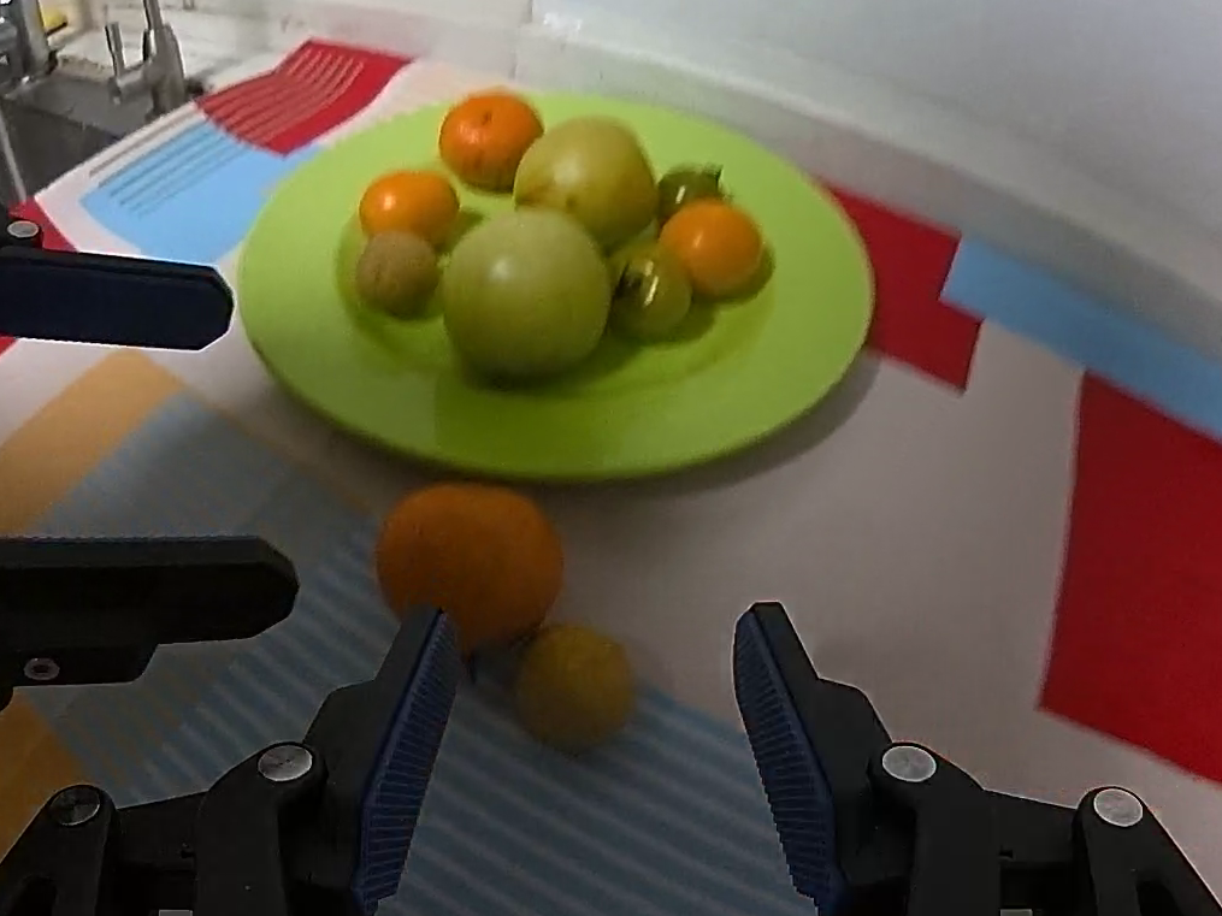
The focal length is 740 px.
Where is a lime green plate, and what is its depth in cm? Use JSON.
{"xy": [633, 411], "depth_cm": 20.3}
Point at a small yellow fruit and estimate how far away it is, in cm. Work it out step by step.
Position in the image: (573, 677)
Endpoints: (514, 688), (635, 688)
Size in the image = 635 − 514 = 121 px
True size ≈ 2.4 cm
Distance = focal length × true size / size in the image = 740 × 2.4 / 121 = 14.7 cm
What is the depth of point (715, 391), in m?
0.21
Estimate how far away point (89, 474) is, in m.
0.19
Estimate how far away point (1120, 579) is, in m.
0.19
